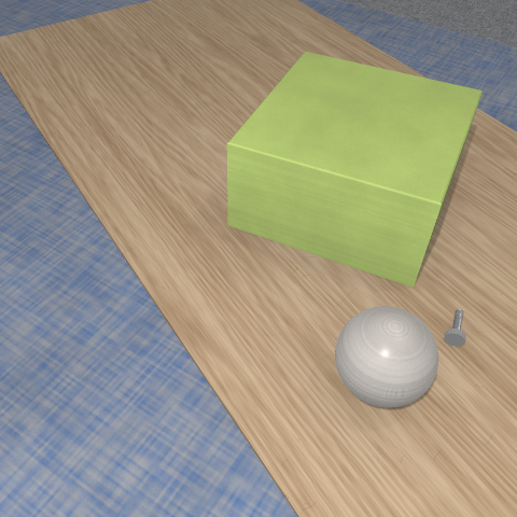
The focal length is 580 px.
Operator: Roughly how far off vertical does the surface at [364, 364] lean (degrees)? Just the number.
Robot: 34
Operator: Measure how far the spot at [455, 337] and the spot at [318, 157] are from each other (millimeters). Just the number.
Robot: 108
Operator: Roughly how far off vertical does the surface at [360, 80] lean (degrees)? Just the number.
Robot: 90
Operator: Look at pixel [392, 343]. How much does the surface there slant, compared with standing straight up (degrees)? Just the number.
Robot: 68
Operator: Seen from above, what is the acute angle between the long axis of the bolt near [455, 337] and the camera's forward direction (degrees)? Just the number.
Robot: 19
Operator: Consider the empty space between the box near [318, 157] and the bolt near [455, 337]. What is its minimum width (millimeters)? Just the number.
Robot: 24
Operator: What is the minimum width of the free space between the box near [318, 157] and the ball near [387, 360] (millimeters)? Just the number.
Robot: 42
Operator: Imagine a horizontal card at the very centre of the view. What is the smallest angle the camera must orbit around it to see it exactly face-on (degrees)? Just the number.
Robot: 44
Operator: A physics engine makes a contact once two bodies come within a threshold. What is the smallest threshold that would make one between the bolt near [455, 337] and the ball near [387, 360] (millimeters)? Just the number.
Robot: 23
